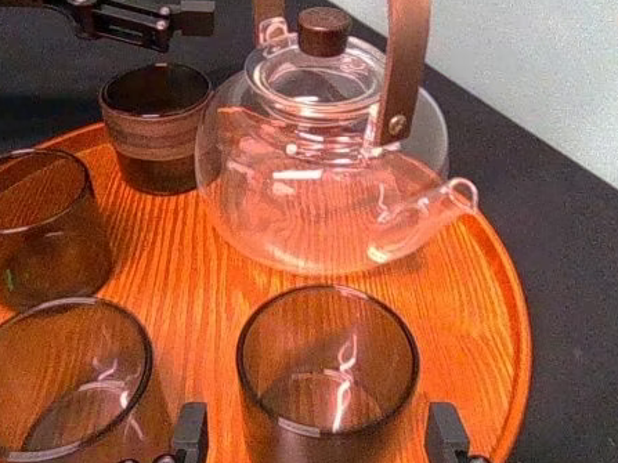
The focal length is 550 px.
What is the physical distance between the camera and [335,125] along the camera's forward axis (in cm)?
26.1

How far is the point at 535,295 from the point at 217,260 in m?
0.180

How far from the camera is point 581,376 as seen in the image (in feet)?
0.864

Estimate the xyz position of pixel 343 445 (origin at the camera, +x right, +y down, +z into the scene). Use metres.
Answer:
(0.011, 0.071, 0.178)

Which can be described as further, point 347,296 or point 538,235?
point 538,235

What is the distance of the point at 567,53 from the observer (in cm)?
39.5

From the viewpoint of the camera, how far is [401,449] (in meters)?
0.229

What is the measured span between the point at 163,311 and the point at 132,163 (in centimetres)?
10.5

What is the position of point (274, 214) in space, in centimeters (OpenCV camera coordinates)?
(-1.8, -0.8, 27.6)

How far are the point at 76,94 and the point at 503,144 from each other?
1.143 ft

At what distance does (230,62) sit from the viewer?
511 millimetres

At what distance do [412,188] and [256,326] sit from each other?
4.18 inches

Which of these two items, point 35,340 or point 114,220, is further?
point 114,220

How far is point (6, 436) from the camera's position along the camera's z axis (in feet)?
0.670

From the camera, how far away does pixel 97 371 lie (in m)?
0.239

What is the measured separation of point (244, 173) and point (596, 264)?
0.702 ft

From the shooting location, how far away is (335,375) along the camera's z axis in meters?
0.254

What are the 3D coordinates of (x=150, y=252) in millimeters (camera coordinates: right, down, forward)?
(-92, 12, 315)

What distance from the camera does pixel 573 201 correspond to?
0.369 metres

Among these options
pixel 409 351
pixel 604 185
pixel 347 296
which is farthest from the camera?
pixel 604 185

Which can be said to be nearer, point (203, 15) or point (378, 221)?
point (378, 221)

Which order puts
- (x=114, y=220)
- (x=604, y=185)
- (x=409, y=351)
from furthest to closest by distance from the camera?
(x=604, y=185), (x=114, y=220), (x=409, y=351)

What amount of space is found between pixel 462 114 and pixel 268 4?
0.208 m
